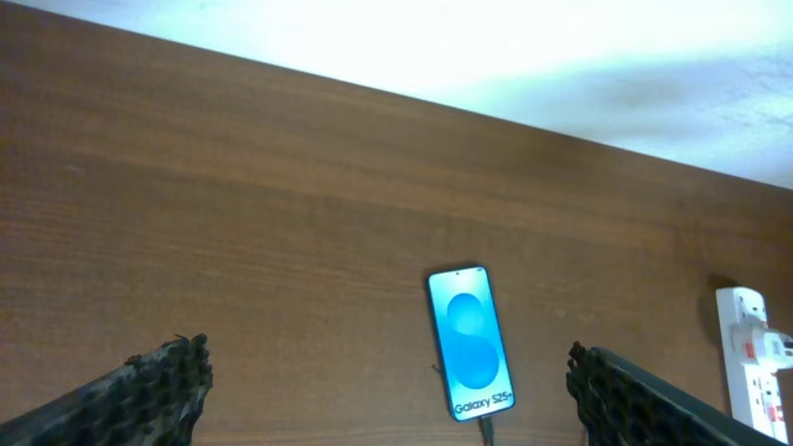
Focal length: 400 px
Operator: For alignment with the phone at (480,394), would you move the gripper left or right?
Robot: right
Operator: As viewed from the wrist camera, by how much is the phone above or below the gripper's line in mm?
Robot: 284 down
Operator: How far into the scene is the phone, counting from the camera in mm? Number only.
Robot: 432
